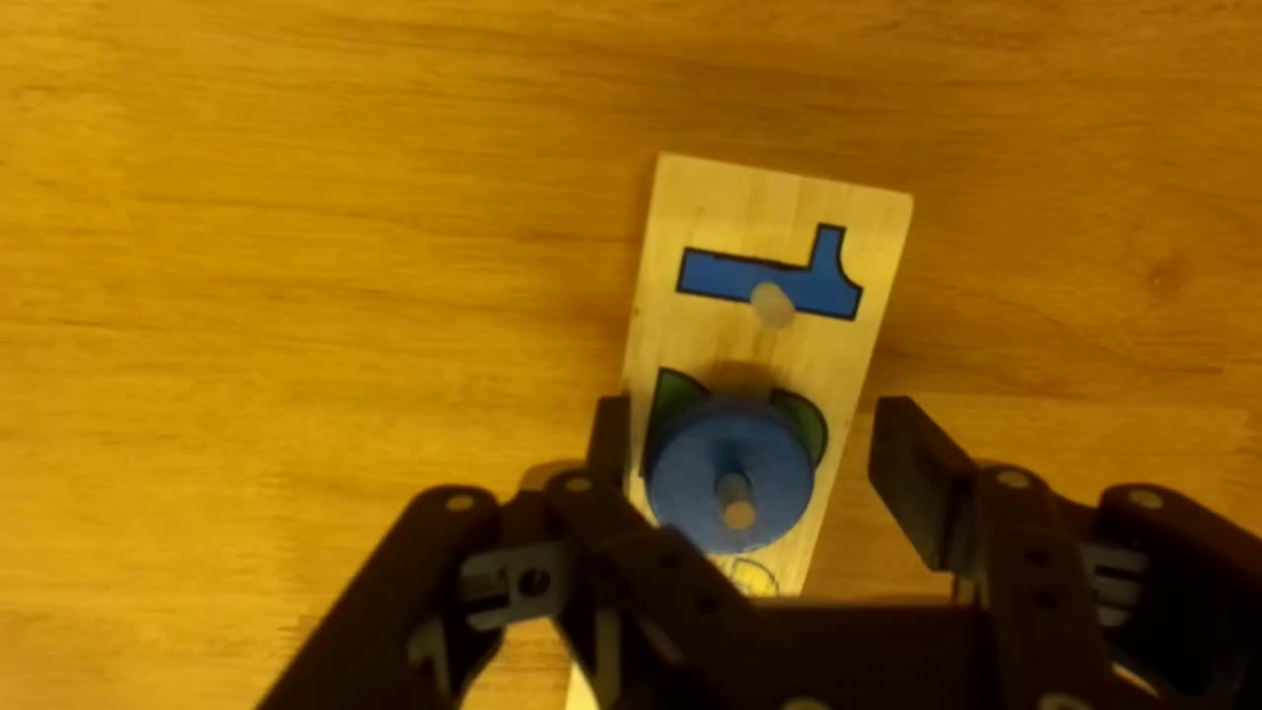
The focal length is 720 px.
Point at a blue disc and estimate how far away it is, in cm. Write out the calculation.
Position in the image: (730, 437)
Opposite edges: (693, 407), (762, 546)
Span in pixels = √((762 − 693)² + (546 − 407)²) = 155 px
Real span ≈ 3.6 cm
Distance = focal length × real span / span in pixels = 720 × 3.6 / 155 = 16.7 cm
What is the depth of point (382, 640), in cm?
8.5
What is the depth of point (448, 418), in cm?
17.6
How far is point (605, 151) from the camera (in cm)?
15.4
